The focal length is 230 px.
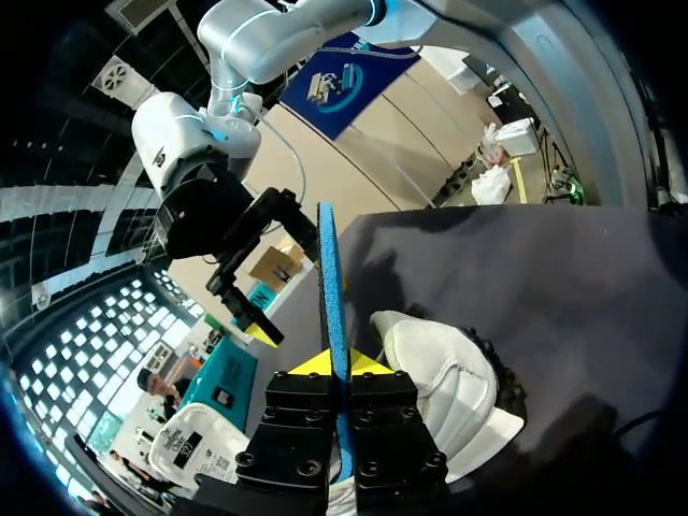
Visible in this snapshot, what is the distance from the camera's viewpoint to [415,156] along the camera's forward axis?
6.764 ft

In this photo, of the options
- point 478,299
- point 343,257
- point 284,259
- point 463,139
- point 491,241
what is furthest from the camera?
point 463,139

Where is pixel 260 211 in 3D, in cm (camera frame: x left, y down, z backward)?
(7.1, -4.6, -18.6)

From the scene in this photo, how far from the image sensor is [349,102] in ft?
4.757

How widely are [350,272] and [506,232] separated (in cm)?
38.8

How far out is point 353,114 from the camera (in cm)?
151.2

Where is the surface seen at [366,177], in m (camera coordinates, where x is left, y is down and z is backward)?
(-0.224, -0.804, -2.025)

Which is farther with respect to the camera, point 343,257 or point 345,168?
point 345,168

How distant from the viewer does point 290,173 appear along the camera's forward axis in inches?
76.07

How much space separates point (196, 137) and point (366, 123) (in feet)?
6.998

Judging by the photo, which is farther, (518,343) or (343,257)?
(343,257)

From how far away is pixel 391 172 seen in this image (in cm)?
204.4

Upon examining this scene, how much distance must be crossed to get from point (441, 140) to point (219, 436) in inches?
105.68

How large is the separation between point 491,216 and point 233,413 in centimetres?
64.1

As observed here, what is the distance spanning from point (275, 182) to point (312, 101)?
0.810 m

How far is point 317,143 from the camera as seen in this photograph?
1.855m

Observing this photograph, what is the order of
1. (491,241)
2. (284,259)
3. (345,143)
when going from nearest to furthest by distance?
(491,241) < (284,259) < (345,143)

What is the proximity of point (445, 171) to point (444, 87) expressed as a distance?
105.1 centimetres

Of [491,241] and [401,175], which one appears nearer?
[491,241]

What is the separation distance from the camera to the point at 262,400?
43.3cm

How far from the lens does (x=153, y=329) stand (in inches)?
186.04

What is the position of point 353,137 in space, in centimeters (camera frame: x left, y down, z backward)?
(-10.1, -117.2, -187.6)

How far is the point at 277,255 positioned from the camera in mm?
1460
